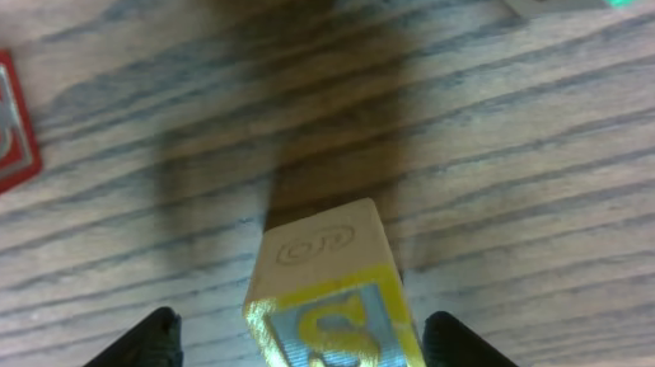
Camera-to-point <284, 69> range (cm)?

9.1 cm.

What's the range from the camera to point <64, 253> (cm)?

Depth: 10.7 cm.

How far is point <594, 29> to point <59, 122> (cm)?

roughly 12.2 cm

how much farther is point <594, 29> compared to point <104, 362>
(in cm)

Roughly 2.4 cm farther from the camera.

how far away is point <59, 122> from the camera in this shot
(in cm)

Around 9.4 cm.

How far does point <553, 55> lie from the point of view of this shot (cm)?

Looks like 9.2 cm.

If you stretched a string from point <64, 253> straight to point <553, 55>, how long would it be (cm)?

Just about 12.9 cm.

what is distance of point <199, 131> to the camera
(in cm)

9.6 cm, roughly.

